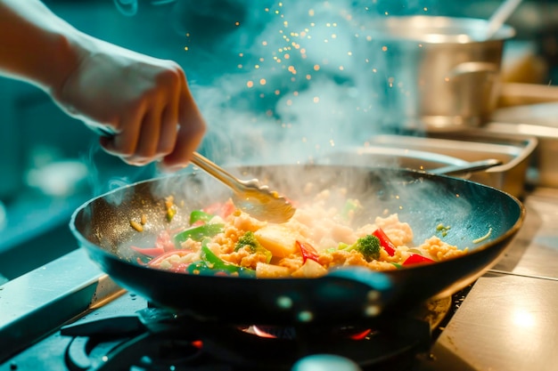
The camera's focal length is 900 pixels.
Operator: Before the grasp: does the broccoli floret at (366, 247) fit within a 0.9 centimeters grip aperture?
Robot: No
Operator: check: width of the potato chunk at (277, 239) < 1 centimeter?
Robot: No
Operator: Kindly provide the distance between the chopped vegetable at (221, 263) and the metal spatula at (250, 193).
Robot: Around 9.7 centimeters
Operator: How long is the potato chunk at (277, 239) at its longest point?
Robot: Around 3.6 centimeters
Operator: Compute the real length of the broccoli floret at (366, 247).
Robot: Around 3.0 centimeters
